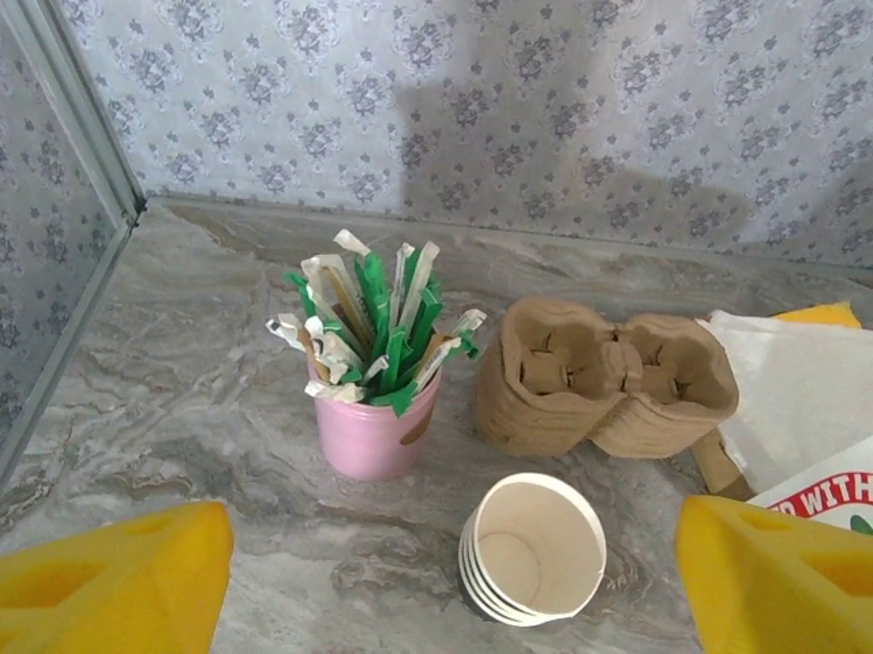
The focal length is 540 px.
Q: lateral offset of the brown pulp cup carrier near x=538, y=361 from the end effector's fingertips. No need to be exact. 80mm right.
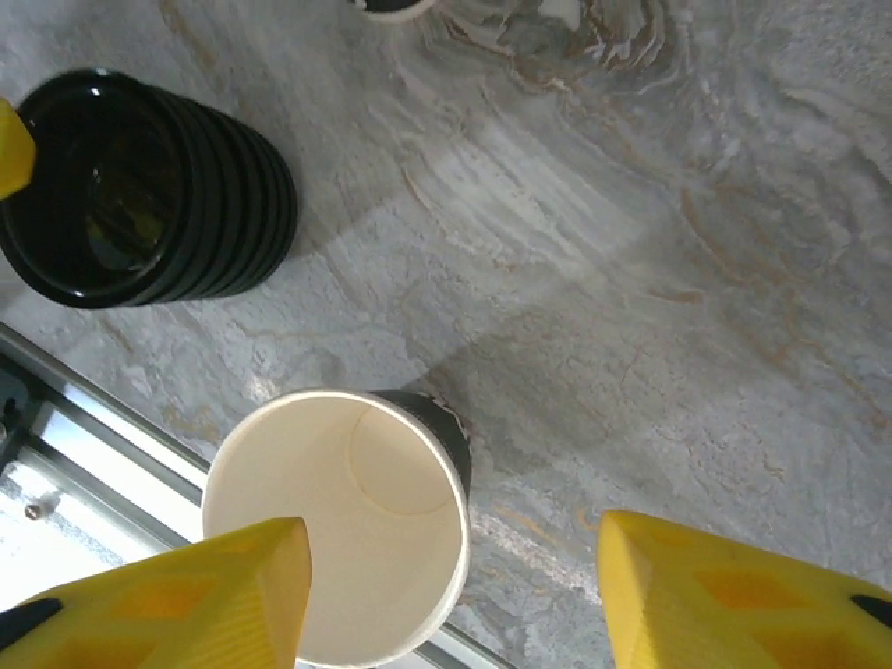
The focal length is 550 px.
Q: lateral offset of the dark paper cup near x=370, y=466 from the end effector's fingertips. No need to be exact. 40mm left.
